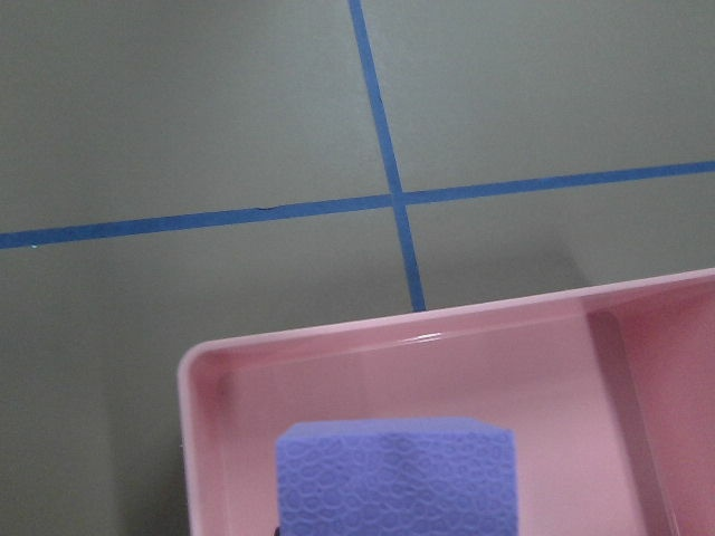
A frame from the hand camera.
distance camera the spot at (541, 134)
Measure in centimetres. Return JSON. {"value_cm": 42.8}
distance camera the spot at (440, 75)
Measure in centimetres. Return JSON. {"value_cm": 42.0}
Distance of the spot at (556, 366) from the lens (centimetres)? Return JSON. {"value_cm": 38.2}
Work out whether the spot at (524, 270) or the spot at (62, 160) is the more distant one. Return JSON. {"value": "spot at (524, 270)"}
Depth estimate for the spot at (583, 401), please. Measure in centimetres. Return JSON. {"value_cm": 38.0}
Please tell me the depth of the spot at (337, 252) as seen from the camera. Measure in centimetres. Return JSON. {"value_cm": 36.9}
